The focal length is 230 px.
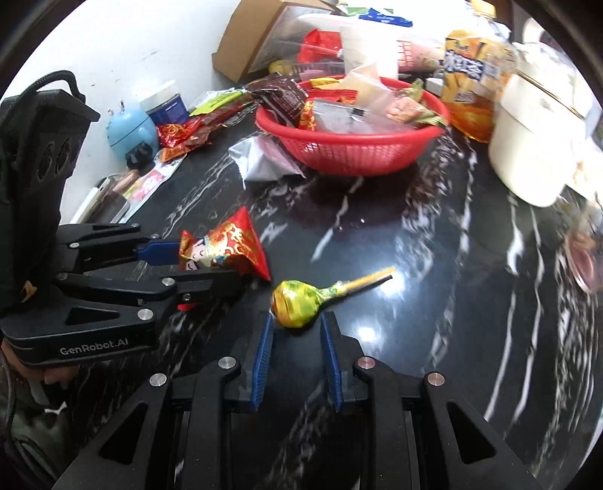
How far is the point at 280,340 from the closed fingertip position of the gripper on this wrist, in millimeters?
16

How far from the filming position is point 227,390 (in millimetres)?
66

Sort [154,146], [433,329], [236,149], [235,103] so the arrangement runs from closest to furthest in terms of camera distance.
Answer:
[433,329]
[236,149]
[154,146]
[235,103]

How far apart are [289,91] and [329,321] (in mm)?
197

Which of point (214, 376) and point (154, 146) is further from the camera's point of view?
point (154, 146)

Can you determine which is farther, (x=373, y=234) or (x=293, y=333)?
(x=373, y=234)

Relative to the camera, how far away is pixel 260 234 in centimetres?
17.7

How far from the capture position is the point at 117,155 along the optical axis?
266mm

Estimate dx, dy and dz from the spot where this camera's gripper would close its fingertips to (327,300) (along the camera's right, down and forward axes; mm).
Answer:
(17, -10, 10)

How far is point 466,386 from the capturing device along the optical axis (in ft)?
0.301

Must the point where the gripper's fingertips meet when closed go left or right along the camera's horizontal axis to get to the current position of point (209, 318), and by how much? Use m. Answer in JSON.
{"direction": "left", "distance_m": 0.061}

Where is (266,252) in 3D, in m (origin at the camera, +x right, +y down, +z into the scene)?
(-0.022, -0.004, 0.167)

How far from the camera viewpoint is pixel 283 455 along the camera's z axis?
9.3 cm

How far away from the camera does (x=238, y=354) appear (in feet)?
0.276

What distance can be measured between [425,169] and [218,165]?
0.736 feet

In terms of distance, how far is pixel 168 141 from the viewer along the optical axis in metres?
0.282

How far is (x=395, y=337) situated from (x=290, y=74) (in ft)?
1.570

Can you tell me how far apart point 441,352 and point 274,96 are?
0.759 feet

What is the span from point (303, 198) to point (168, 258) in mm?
116

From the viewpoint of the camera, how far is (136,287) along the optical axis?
89 mm

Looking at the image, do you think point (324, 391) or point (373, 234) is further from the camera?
point (373, 234)

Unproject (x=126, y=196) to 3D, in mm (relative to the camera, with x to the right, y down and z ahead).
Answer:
(-246, -89, 261)

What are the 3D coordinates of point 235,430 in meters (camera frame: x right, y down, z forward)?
(-0.036, 0.101, 0.105)

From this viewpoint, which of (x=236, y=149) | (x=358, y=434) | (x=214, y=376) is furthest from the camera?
(x=236, y=149)

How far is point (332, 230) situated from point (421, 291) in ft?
0.248

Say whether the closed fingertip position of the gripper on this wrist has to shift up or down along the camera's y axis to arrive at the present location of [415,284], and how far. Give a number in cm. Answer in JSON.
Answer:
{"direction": "up", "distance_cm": 1.9}

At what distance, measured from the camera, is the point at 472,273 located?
0.126m
